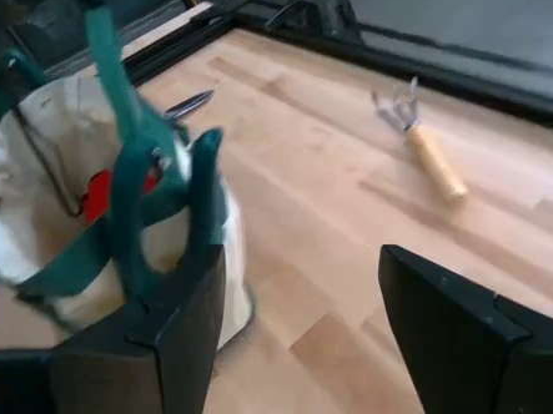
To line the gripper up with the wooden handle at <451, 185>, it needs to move 120 millimeters to the right.
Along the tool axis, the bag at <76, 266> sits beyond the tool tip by 52 millimeters.
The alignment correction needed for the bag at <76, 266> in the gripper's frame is 93 millimeters to the left and 35 millimeters down.
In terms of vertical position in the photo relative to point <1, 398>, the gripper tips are further up.
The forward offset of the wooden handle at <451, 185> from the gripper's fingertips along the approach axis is 180 millimeters.
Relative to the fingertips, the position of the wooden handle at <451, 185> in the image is higher.
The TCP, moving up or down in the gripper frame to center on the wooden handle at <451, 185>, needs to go 45 millimeters down.
